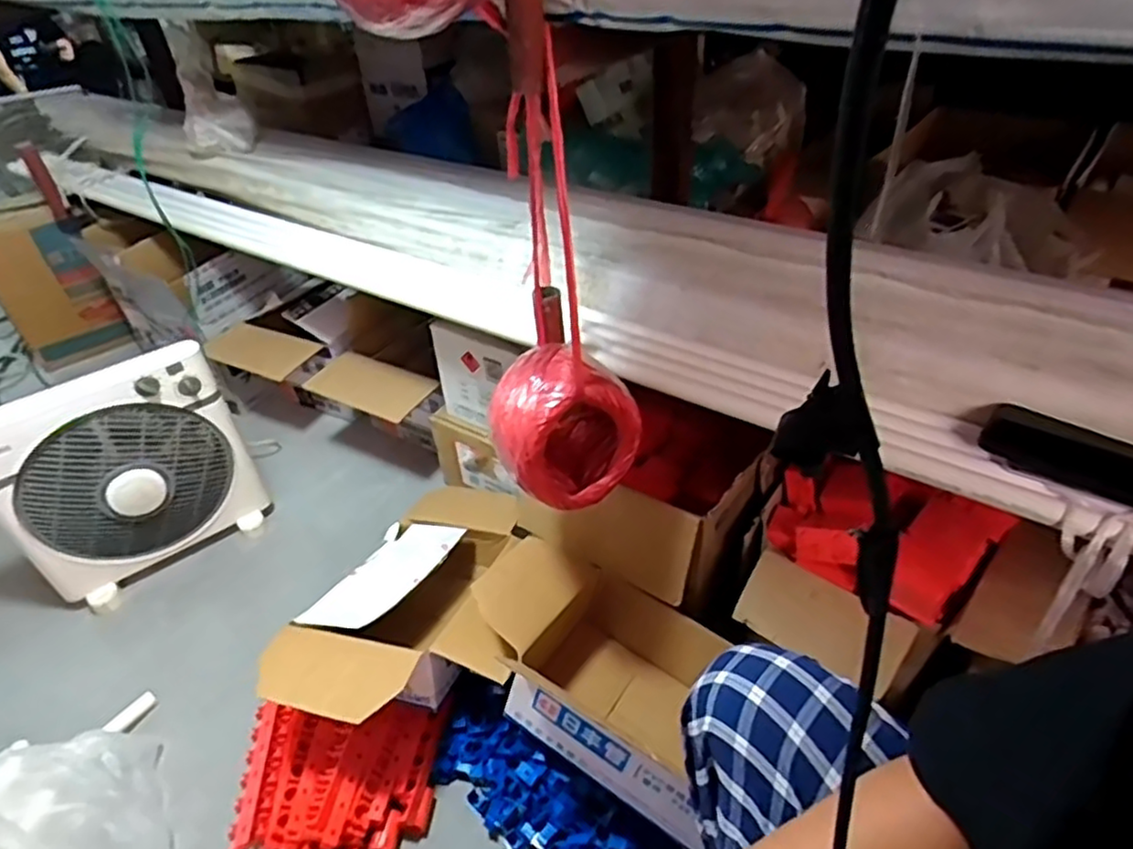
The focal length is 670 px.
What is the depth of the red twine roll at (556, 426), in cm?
74.4
